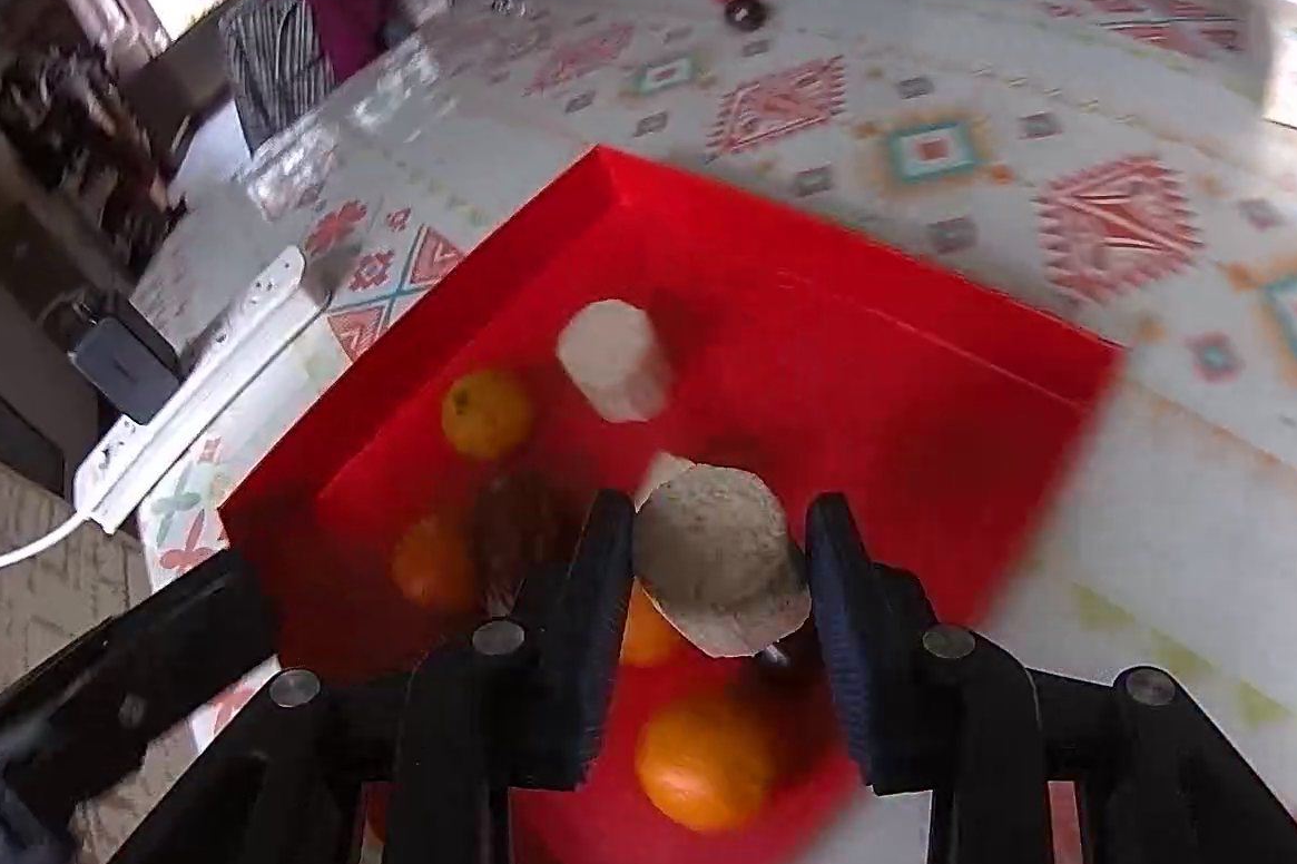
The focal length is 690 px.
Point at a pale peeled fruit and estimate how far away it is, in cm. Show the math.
Position in the image: (609, 349)
Edges: (583, 309), (654, 415)
Apparent size = √((654 - 583)² + (415 - 309)²) = 128 px
Physical size ≈ 4.4 cm
Depth = focal length × physical size / apparent size = 690 × 4.4 / 128 = 23.7 cm
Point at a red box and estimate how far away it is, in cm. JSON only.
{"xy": [832, 363], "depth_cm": 23.1}
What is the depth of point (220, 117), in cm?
353.1
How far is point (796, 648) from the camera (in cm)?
16.0
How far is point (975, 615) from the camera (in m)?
0.17
